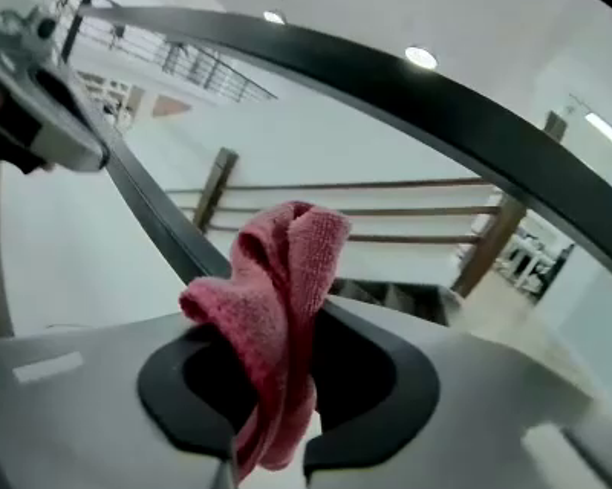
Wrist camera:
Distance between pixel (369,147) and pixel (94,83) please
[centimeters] roughly 844.3 centimeters
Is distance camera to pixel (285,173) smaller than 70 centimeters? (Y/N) N
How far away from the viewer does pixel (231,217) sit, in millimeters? roughly 1896 millimeters
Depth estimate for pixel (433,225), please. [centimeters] roughly 127.3 centimeters
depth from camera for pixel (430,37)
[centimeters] roughly 275.1 centimeters
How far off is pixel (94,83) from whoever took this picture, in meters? roughly 4.260 meters
